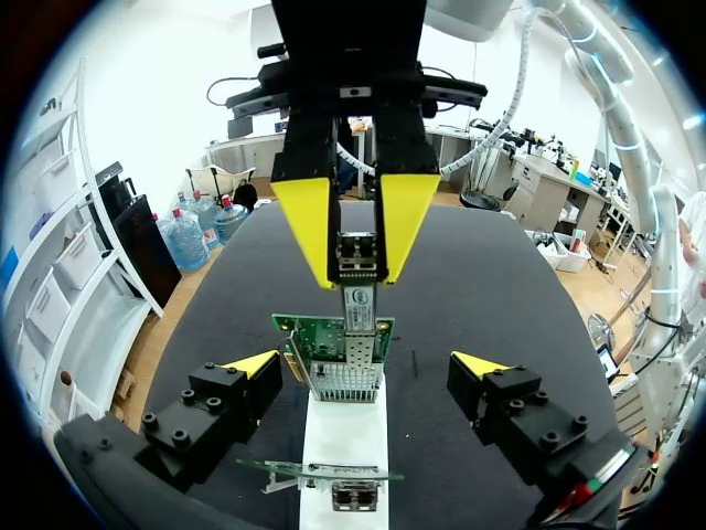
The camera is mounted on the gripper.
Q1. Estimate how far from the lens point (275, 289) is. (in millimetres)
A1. Roughly 332 millimetres.

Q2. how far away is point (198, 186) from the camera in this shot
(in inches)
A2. 61.5 inches, roughly.

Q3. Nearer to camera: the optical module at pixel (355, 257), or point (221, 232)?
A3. Looks like the optical module at pixel (355, 257).

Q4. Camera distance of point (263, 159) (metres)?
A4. About 2.677 metres.

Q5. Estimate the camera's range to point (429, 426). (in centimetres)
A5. I'd say 19.3 centimetres.

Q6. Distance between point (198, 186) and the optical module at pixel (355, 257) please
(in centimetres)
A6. It comes to 219.8 centimetres.

